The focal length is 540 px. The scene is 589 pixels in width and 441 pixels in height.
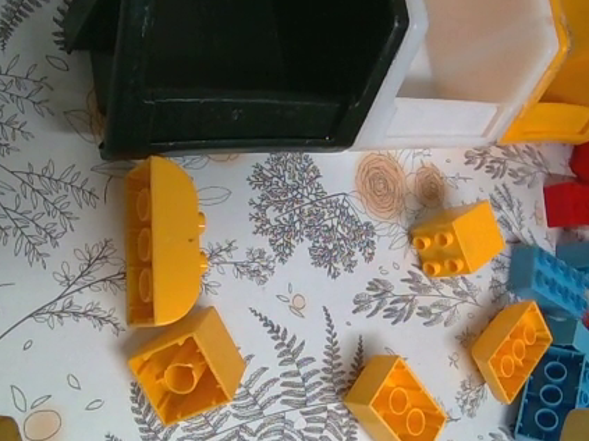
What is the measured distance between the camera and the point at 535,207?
40.8cm

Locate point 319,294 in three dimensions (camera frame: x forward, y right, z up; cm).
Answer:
(27.7, 1.3, -3.8)

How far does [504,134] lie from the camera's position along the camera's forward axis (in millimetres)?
333

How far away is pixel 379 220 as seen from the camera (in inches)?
12.23

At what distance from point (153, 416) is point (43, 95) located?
0.449ft

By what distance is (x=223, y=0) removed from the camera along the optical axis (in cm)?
27.0

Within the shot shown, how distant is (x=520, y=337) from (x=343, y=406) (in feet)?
0.44

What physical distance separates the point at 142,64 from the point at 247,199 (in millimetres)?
96

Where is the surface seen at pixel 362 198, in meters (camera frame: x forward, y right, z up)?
(0.306, 0.038, 0.012)

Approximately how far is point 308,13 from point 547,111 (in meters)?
0.18

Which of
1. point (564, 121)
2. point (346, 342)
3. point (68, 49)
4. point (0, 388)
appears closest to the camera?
point (0, 388)

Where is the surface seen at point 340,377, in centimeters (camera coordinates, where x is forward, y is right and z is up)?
(27.6, 2.3, -8.1)

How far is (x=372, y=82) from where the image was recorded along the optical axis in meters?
0.24

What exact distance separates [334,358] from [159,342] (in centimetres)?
10.2

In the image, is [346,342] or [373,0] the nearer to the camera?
[373,0]

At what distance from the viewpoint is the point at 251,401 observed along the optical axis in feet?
0.80

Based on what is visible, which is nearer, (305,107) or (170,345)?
(170,345)

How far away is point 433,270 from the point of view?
317mm

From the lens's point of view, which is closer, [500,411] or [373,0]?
[373,0]

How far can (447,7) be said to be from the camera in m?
0.35

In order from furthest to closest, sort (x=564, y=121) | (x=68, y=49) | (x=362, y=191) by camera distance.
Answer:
(x=564, y=121) > (x=362, y=191) > (x=68, y=49)

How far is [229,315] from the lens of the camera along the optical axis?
24.5 centimetres

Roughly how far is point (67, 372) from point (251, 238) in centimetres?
10.0
